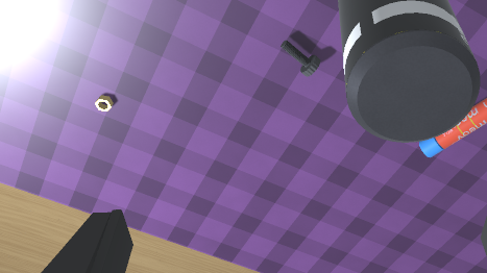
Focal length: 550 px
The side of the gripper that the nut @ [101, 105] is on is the left.
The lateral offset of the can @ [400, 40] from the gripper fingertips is 3.6 centimetres to the right.
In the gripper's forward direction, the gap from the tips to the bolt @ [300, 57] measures 21.0 centimetres.
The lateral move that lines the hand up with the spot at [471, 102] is 6.7 centimetres to the right.
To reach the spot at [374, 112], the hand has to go right.
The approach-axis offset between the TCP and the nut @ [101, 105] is 21.9 centimetres.
